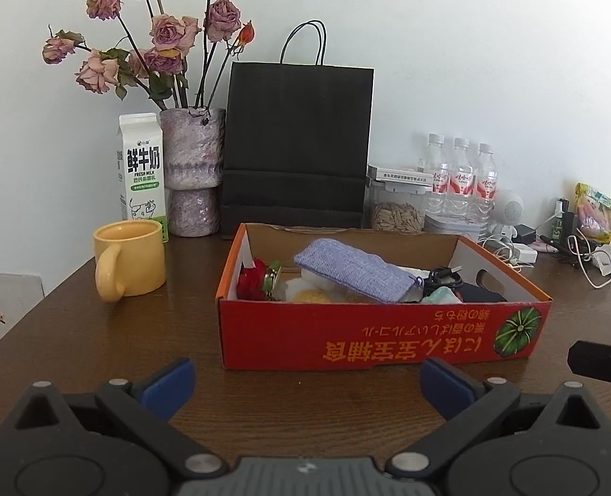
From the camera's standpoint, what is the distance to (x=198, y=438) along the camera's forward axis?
214mm

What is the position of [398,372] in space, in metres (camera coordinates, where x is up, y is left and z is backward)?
(-0.112, -0.084, -0.299)

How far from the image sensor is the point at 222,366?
0.974 feet

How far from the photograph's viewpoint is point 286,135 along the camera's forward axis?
596 millimetres

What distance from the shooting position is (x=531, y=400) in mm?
77

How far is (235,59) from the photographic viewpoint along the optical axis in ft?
2.086

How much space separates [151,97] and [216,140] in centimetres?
14.6

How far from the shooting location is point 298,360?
0.290 metres

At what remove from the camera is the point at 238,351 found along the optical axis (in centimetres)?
28.3

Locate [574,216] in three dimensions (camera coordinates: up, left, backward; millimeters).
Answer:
(93, -679, -704)

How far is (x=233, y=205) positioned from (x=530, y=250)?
0.606 metres

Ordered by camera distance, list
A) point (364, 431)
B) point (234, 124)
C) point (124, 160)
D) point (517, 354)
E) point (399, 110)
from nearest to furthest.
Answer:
point (364, 431)
point (517, 354)
point (124, 160)
point (234, 124)
point (399, 110)

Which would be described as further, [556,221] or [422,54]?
[556,221]

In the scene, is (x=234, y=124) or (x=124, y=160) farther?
(x=234, y=124)

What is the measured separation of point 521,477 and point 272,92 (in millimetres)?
625

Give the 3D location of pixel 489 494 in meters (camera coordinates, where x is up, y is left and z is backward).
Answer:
(-0.041, -0.031, -0.042)

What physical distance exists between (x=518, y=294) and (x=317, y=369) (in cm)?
24.9

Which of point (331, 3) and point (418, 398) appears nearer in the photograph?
point (418, 398)

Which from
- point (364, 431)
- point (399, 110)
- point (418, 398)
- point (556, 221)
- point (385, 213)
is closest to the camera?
point (364, 431)

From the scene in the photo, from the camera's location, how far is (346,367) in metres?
0.297

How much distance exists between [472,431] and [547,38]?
3.262 feet

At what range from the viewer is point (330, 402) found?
0.859 feet

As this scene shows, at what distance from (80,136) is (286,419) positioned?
2.512 feet
